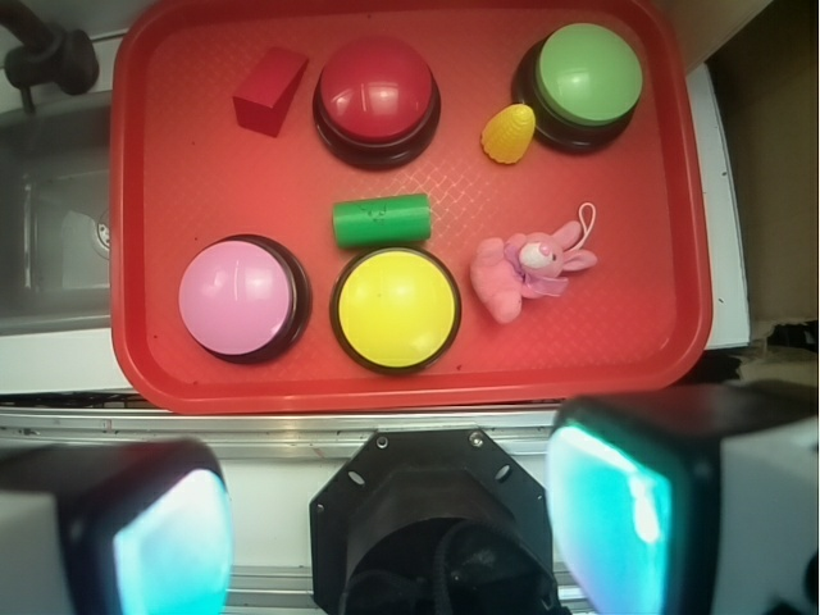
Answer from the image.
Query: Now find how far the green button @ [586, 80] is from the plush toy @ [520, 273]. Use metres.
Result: ~0.135 metres
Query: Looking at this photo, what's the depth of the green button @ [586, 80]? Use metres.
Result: ~0.268 metres
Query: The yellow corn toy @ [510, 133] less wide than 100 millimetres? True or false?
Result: true
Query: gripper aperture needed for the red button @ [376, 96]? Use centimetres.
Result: ~7.9 centimetres
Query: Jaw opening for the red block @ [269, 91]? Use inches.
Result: ~1.4 inches
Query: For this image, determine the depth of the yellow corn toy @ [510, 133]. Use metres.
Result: ~0.274 metres
